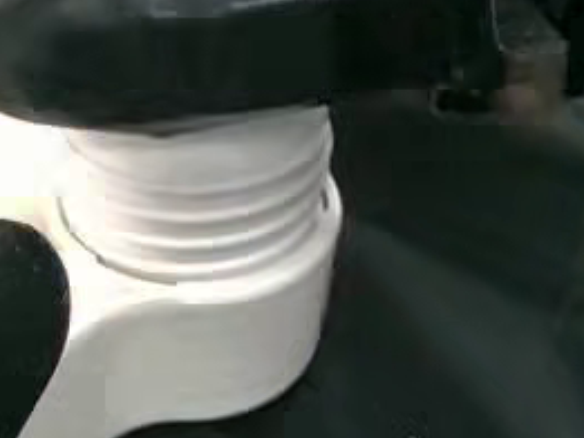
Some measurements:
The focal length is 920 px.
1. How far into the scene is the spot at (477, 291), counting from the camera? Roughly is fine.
22 centimeters
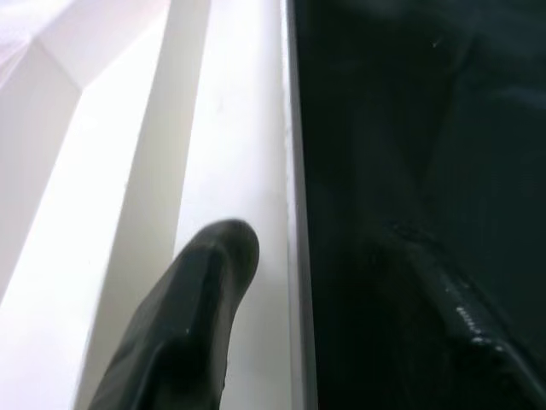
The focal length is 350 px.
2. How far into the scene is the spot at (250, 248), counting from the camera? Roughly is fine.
9 centimeters
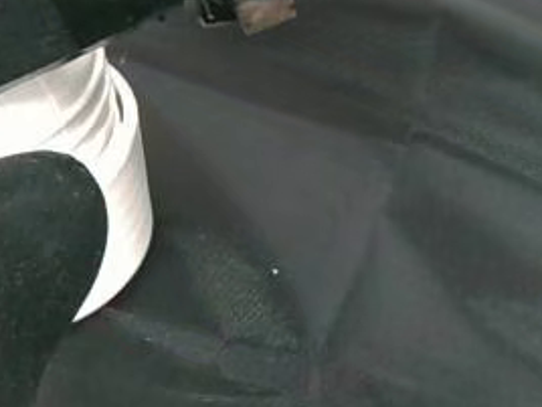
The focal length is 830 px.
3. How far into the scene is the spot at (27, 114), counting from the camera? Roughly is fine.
13 centimeters
